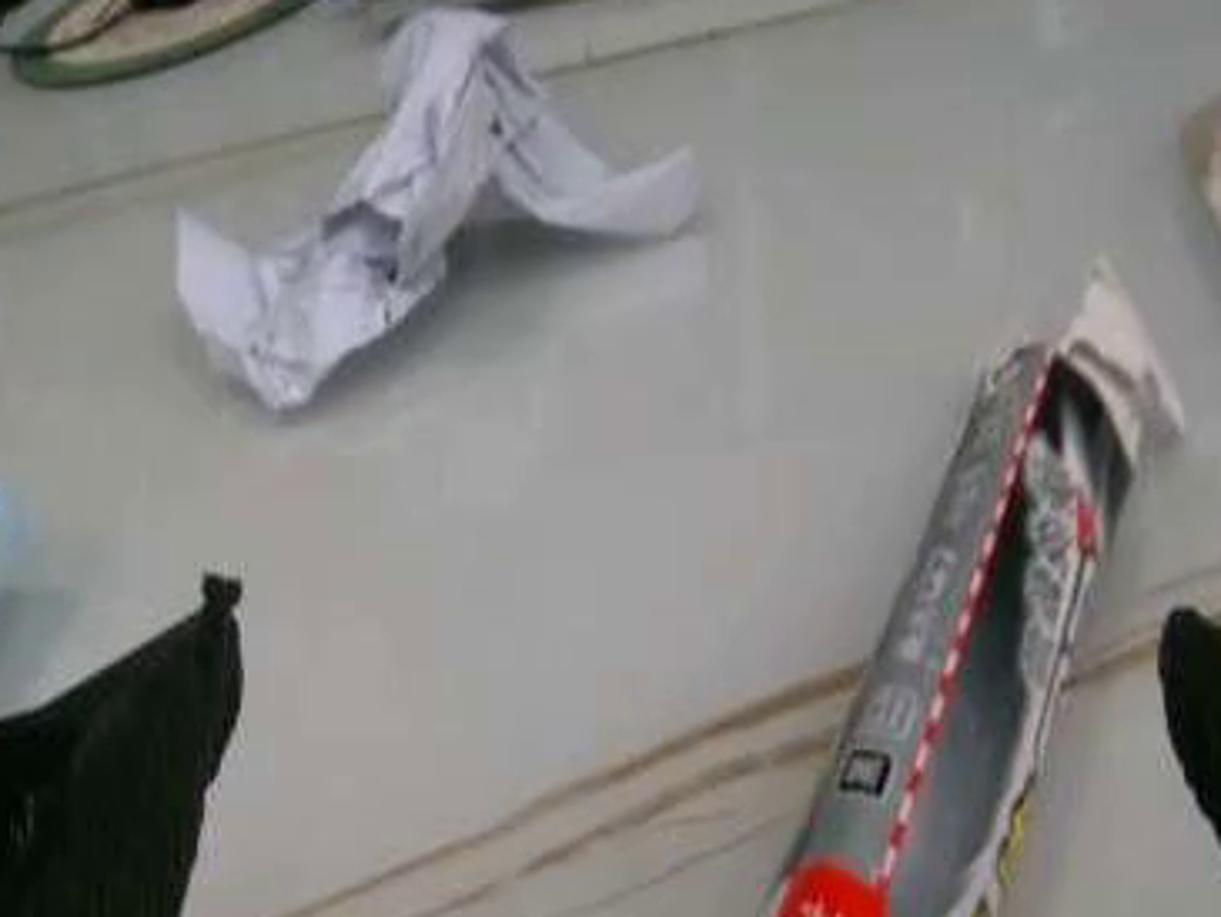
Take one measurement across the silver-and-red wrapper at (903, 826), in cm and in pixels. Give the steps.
Real size ~ 3.1 cm
Opposite edges: (819, 793), (1008, 869)
Size in the image = sqrt((1008 - 819)**2 + (869 - 793)**2) = 204 px
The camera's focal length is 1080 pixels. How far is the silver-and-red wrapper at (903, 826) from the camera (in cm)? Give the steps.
Depth = focal length * real size / size in the image = 1080 * 3.1 / 204 = 16.4 cm
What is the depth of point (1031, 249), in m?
0.294
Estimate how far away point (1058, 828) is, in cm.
18.3
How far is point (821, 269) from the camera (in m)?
0.308
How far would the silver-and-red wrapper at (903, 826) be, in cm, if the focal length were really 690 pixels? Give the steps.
Depth = focal length * real size / size in the image = 690 * 3.1 / 204 = 10.5 cm
